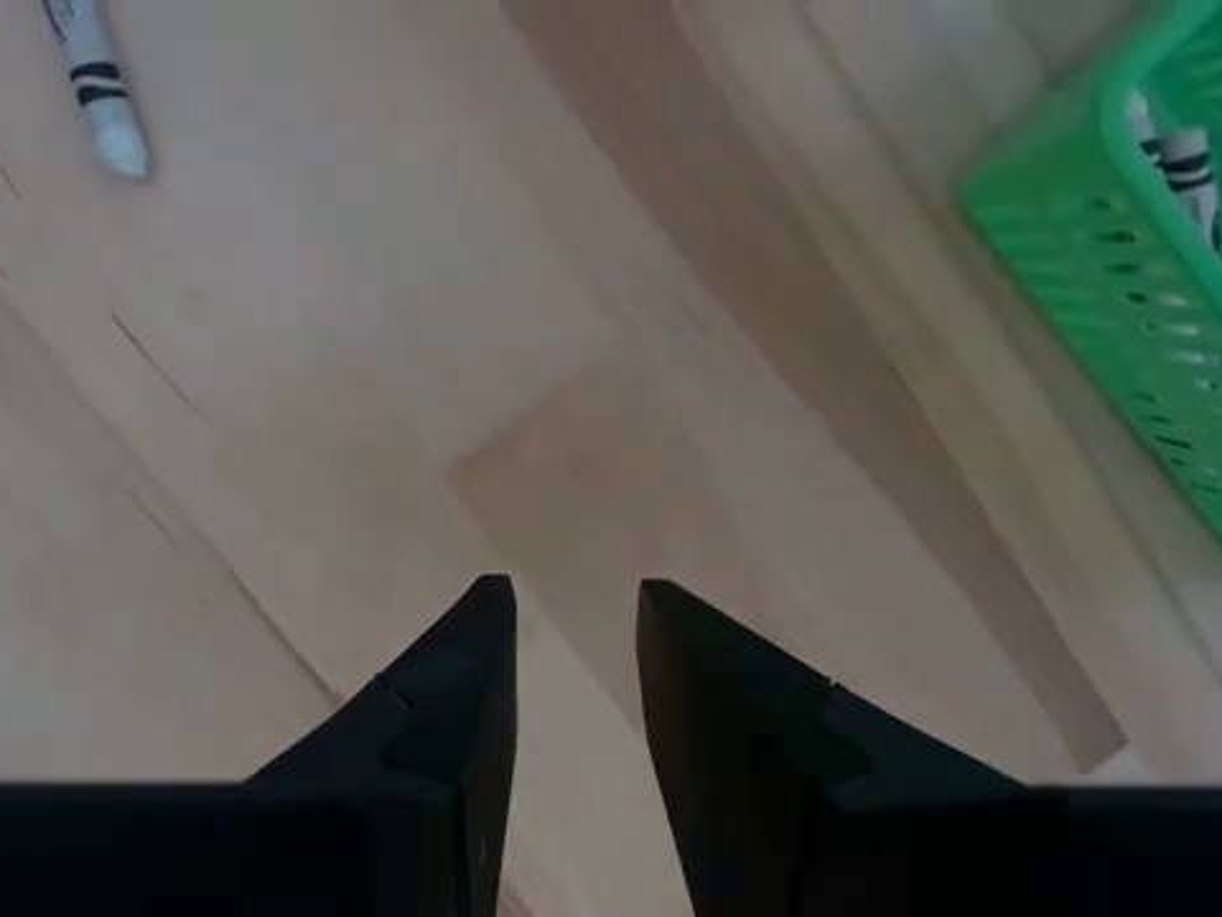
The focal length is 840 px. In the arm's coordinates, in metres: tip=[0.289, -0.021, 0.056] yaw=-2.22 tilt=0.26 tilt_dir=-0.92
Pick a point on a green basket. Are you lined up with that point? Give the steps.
Green basket: at (1146, 301)
Going straight down, the gripper lands at: (532, 518)
Gap right in the image ≈ 0.102 m
Gap up in the image ≈ 0.043 m
Image right, in the arm's axes = (cos(yaw), sin(yaw)) = (cos(-2.22), sin(-2.22)) = (-0.605, -0.797)
Image up, in the arm's axes = (-sin(yaw), cos(yaw)) = (0.797, -0.605)
Move = gap right × image right + gap up × image up = 0.102 × (-0.605, -0.797) + 0.043 × (0.797, -0.605) = (-0.027, -0.107) m
Target = tip + move = (0.289, -0.021) + (-0.027, -0.107) = (0.262, -0.128) m
Length of the move = √((-0.027)² + (-0.107)²) = 0.110 m
Lined up (within 0.02 m)? 0.110 ≥ 0.02, so no
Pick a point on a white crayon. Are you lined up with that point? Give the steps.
White crayon: at (87, 72)
Going straight down, the gripper lands at: (532, 518)
Gap right in the image ≈ -0.084 m
Gap up in the image ≈ 0.084 m
Image right, in the arm's axes = (cos(yaw), sin(yaw)) = (cos(-2.22), sin(-2.22)) = (-0.605, -0.797)
Image up, in the arm's axes = (-sin(yaw), cos(yaw)) = (0.797, -0.605)
Move = gap right × image right + gap up × image up = -0.084 × (-0.605, -0.797) + 0.084 × (0.797, -0.605) = (0.118, 0.016) m
Target = tip + move = (0.289, -0.021) + (0.118, 0.016) = (0.407, -0.005) m
Length of the move = √(0.118² + 0.016²) = 0.119 m
Lined up (within 0.02 m)? 0.119 ≥ 0.02, so no
